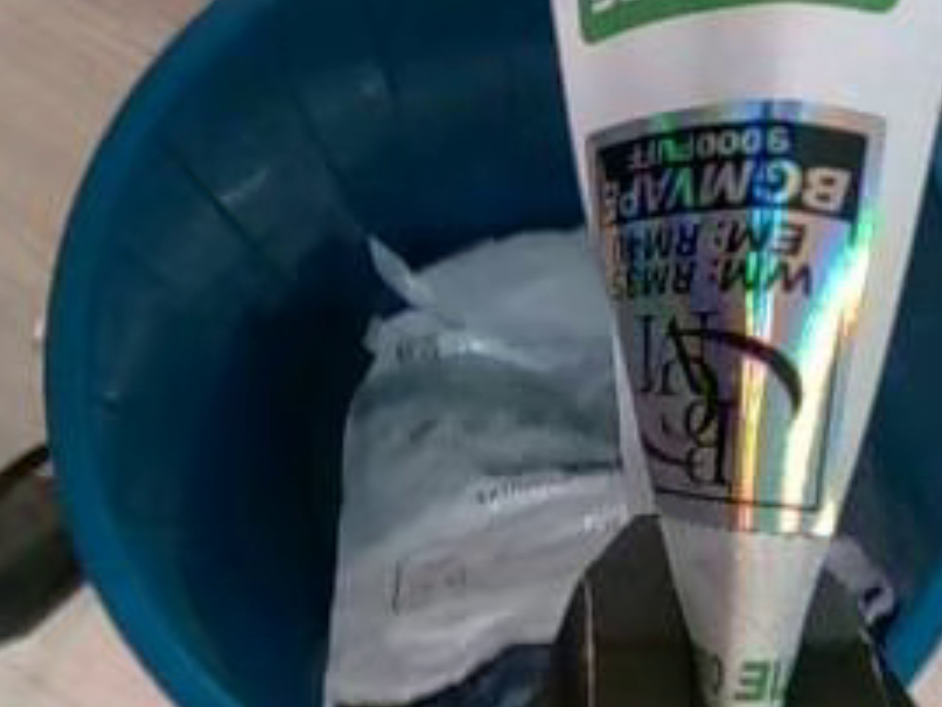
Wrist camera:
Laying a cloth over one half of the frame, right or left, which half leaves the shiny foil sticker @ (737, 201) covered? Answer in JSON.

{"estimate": "right"}

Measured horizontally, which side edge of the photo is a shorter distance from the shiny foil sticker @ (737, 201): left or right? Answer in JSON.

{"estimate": "right"}

